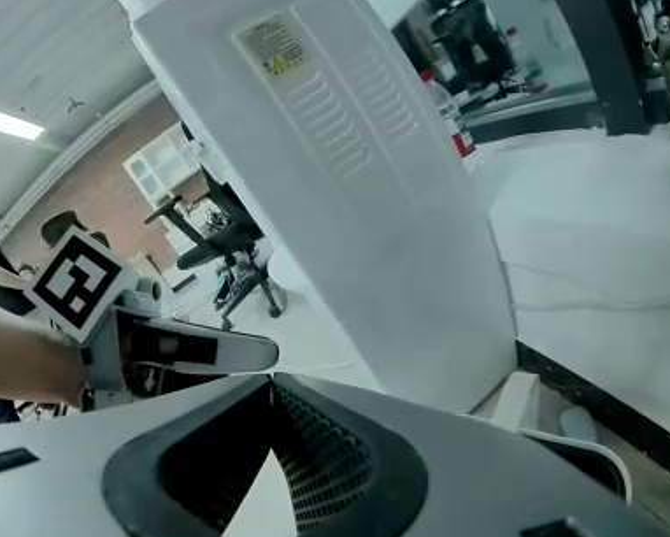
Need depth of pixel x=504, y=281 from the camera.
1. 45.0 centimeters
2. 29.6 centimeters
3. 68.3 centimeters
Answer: 1
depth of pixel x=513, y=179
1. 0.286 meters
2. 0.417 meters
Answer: 2
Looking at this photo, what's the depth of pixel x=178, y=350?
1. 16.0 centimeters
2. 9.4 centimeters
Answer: 1
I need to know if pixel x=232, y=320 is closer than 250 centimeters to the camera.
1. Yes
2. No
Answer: 1
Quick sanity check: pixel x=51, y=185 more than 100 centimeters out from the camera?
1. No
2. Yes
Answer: 2
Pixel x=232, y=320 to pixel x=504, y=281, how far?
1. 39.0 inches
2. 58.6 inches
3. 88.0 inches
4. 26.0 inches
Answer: 2
